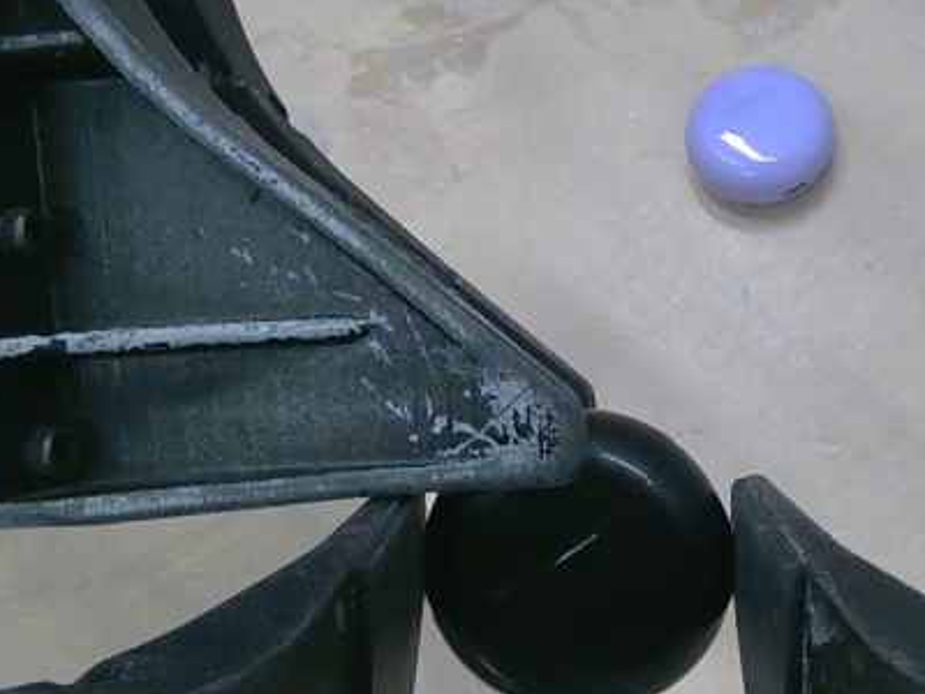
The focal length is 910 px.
Before I pick it up, is the lavender round case at column 764, row 133 wider than 30 mm? Answer: Yes
how far apart the black round charging case at column 581, row 593 and the lavender round case at column 764, row 133
Use mm. Reply in plain English. Answer: Straight-line distance, the black round charging case at column 581, row 593 to the lavender round case at column 764, row 133: 211 mm.
